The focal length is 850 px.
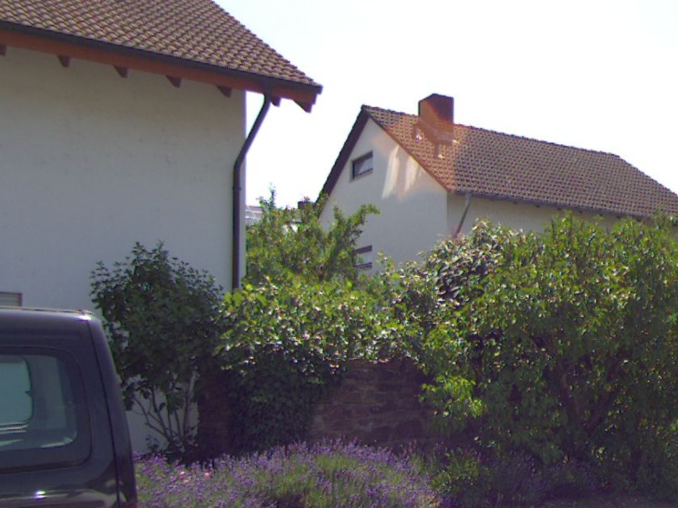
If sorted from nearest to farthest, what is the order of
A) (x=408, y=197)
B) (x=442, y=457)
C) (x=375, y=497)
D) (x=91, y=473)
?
(x=91, y=473) → (x=375, y=497) → (x=442, y=457) → (x=408, y=197)

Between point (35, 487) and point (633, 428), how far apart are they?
24.9 ft

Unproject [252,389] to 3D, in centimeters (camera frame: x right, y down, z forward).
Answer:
(-93, 142, 937)

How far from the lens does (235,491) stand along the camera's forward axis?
712 cm

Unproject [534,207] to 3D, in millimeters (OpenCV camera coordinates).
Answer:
(5066, -1177, 21864)

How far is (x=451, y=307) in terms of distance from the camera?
1132 cm

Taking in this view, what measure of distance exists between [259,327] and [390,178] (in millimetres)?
14087

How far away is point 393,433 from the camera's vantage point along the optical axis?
396 inches

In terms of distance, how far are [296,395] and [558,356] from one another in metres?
3.21

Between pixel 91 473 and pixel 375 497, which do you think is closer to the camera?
pixel 91 473

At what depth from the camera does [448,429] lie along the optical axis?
1030cm

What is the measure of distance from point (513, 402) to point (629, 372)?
1.57 m

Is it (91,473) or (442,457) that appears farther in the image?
(442,457)

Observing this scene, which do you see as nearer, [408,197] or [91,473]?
[91,473]

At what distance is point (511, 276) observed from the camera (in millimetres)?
8666

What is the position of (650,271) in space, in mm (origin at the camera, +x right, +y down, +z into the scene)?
(3223, 156, 8544)

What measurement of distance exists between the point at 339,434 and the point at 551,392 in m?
2.68

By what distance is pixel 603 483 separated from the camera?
9527 millimetres

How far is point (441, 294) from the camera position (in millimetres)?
11758

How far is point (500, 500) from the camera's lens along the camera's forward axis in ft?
28.7

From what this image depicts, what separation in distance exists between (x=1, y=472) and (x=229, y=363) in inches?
241

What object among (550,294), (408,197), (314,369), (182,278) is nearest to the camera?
(550,294)

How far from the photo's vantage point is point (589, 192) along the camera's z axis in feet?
74.6
